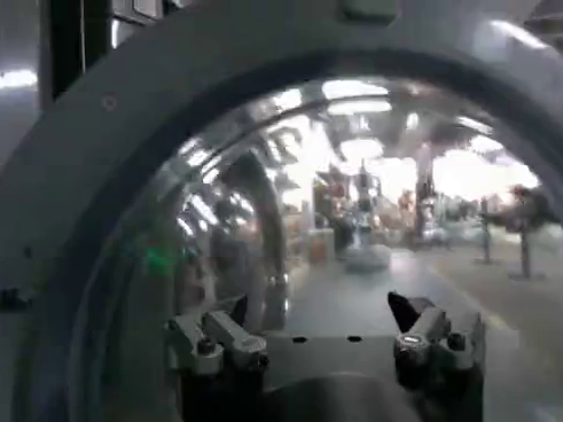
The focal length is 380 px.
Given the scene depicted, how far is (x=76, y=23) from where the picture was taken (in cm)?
42.1

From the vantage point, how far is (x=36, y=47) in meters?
0.35

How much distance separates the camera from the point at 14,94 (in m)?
0.32

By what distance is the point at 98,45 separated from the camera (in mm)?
437

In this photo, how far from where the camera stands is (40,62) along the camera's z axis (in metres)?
0.35
